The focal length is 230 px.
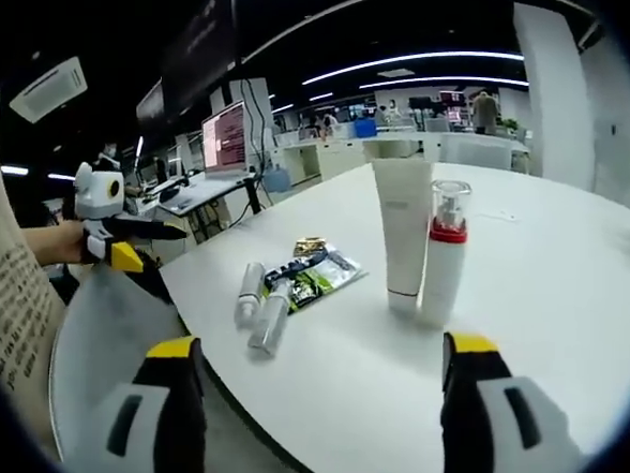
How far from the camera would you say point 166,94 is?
2.107 ft

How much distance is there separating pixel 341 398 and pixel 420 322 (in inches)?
5.21

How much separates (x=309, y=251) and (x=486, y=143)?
1.123 metres

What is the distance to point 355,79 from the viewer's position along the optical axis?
4.442m

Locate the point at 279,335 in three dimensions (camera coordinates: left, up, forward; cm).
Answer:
(4.5, -12.2, 25.8)

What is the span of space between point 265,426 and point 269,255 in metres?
0.338

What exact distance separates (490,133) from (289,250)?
3.934 m

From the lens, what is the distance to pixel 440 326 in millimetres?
222

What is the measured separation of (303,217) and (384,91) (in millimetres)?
5446

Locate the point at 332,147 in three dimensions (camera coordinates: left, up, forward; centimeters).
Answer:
(-23.4, 120.8, 288.2)

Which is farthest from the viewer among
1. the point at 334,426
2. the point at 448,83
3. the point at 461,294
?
the point at 448,83

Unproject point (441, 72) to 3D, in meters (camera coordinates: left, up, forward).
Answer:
(-2.884, 3.804, 3.521)

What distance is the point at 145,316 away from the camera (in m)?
0.242

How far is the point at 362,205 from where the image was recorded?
1.996ft

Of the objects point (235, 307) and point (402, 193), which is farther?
point (235, 307)

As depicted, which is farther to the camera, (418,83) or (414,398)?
(418,83)

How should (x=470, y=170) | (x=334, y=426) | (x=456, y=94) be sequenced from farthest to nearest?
(x=456, y=94), (x=470, y=170), (x=334, y=426)

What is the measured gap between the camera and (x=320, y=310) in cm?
29.8

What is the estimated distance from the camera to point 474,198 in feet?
1.695

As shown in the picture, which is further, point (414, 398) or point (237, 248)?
point (237, 248)

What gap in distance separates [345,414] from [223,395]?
14.3 centimetres

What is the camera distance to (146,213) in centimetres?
147.3

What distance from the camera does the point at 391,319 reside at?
25.8cm
